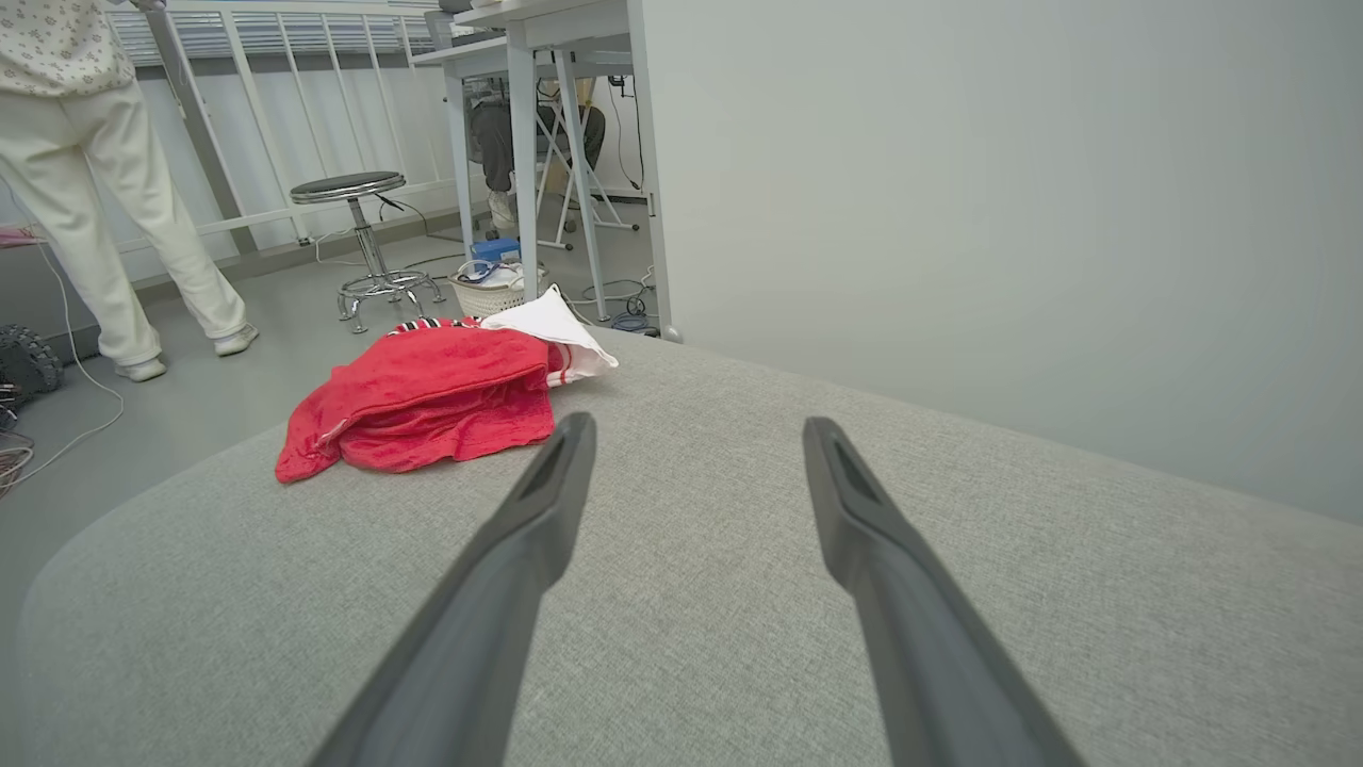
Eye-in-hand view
Question: I'm curious how long the garment is.
Answer: approx. 19.9 cm

Question: Next, the distance between the garment and the standing person.
Answer: approx. 180.9 cm

Question: Nearer to camera: the standing person, or the garment?
Answer: the garment

